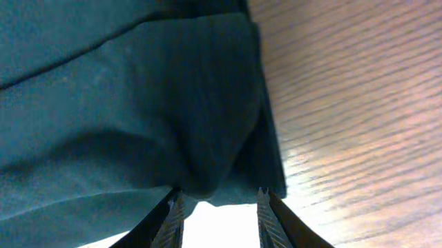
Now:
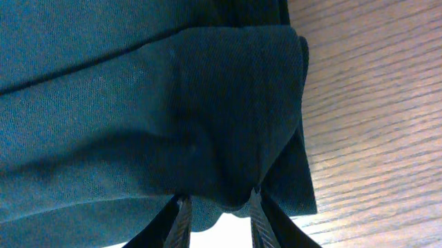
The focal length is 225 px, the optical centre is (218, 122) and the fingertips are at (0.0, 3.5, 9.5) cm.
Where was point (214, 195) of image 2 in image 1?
[186, 186]
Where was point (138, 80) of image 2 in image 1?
[102, 77]
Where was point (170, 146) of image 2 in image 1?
[138, 142]
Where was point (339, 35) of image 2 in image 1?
[301, 18]
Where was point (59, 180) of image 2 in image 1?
[36, 181]
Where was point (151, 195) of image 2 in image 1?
[127, 189]
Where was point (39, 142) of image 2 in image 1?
[13, 145]
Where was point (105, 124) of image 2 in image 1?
[76, 123]
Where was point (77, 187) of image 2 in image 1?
[54, 186]
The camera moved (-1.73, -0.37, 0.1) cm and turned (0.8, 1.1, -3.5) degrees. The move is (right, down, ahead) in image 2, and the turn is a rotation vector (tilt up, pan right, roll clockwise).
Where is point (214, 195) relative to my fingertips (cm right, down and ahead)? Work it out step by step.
Match in image 1: (186, 186)
Lens distortion: small
With the camera's turn undone = (186, 186) rotated by (-0.8, -1.1, 3.5) degrees = (177, 187)
Disparity in x = 177 - 214 = -37 px
Pixels from centre = 177 - 218 = -41 px
Depth = (focal length * move right - pixels from centre * move ahead) / disparity = (225 * (-1.73) - (-41) * 0.1) / (-37) = (-389.25 - (-4.1)) / (-37) = -385.15 / (-37) = 10.4 cm
Right of the camera = (x - centre x) * depth / focal length = (214 - 218) * 10.4 / 225 = -0.2 cm
Down from the camera = (y - centre y) * depth / focal length = (195 - 122) * 10.4 / 225 = 3.4 cm
Offset = (right, down, depth) - fingertips = (-0.2, 3.4, 10.4) - (0.0, 3.5, 9.5) = (-0.2, -0.1, 0.9) cm
If I closed now, would that point be between the fingertips? maybe
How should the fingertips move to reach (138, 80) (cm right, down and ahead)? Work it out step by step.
Match in image 1: (102, 77)
Lens distortion: small
With the camera's turn undone = (102, 77) rotated by (-0.8, -1.1, 3.5) degrees = (100, 73)
Disparity in x = 100 - 138 = -38 px
Pixels from centre = 100 - 218 = -118 px
Depth = (focal length * move right - pixels from centre * move ahead) / disparity = (225 * (-1.73) - (-118) * 0.1) / (-38) = (-389.25 - (-11.8)) / (-38) = -377.45 / (-38) = 9.9 cm
Right of the camera = (x - centre x) * depth / focal length = (138 - 218) * 9.9 / 225 = -3.5 cm
Down from the camera = (y - centre y) * depth / focal length = (80 - 122) * 9.9 / 225 = -1.8 cm
Offset = (right, down, depth) - fingertips = (-3.5, -1.8, 9.9) - (0.0, 3.5, 9.5) = (-3.5, -5.3, 0.4) cm
If I closed now, would that point be between the fingertips? no
